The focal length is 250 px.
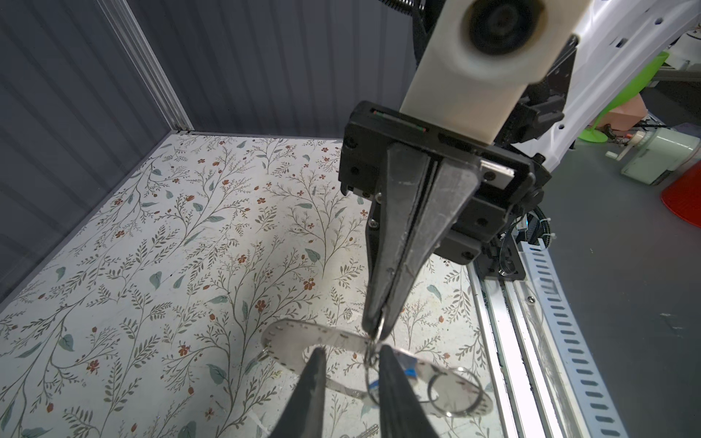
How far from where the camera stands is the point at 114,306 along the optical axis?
1.210 ft

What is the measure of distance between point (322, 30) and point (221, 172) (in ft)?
1.19

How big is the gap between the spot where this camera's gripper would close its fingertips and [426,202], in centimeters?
7.1

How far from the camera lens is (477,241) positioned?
155 mm

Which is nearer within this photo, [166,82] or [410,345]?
[410,345]

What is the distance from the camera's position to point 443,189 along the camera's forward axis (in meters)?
0.11

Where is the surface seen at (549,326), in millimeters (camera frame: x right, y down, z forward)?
(273, 138, 338)

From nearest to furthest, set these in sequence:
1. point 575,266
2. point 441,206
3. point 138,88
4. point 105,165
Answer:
point 441,206, point 575,266, point 105,165, point 138,88

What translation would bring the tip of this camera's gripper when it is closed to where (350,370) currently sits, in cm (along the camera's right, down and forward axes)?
(0.1, 12.8, 21.8)

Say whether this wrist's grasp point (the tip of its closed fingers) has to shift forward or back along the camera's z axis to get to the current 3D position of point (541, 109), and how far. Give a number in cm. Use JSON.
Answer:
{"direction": "forward", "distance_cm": 9.9}

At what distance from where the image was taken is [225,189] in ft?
1.71

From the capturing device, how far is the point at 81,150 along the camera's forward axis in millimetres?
493

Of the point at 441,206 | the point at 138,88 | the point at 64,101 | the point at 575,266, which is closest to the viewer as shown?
the point at 441,206

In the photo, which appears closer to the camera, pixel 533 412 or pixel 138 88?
pixel 533 412

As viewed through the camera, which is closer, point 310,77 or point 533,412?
point 533,412

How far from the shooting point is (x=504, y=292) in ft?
1.24

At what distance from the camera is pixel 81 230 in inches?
18.07

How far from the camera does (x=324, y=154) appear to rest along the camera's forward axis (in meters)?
0.59

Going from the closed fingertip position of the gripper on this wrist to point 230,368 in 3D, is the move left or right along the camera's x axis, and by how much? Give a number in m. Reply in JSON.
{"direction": "left", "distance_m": 0.154}

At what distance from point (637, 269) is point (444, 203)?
497 millimetres

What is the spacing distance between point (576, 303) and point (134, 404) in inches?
23.51

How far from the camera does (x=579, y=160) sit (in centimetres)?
54.9

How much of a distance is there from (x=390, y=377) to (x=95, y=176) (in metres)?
0.72

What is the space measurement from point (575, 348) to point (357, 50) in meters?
0.61

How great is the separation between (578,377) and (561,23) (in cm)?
39.3

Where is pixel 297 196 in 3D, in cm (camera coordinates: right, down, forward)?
(-10.9, -4.2, 50.3)

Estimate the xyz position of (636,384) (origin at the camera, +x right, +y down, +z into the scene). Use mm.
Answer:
(342, 186, 294)
